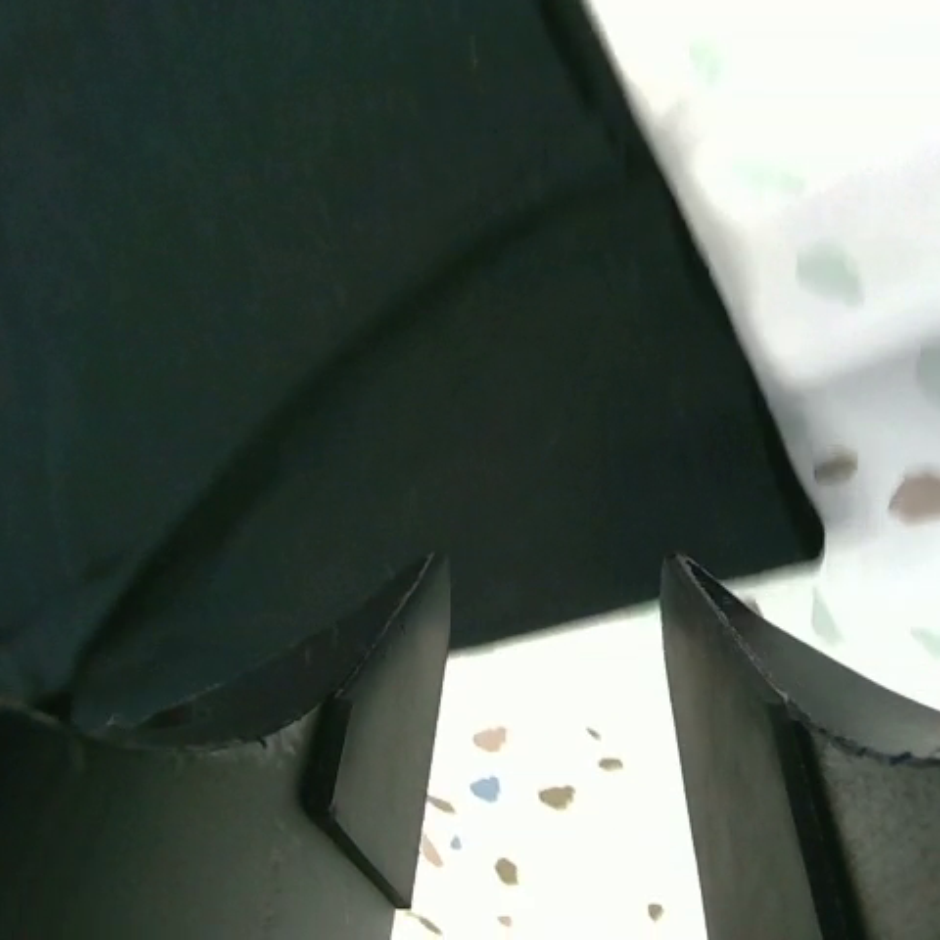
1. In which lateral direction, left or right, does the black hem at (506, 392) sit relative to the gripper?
left
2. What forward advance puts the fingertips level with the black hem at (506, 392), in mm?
75
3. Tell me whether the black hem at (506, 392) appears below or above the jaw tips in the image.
above
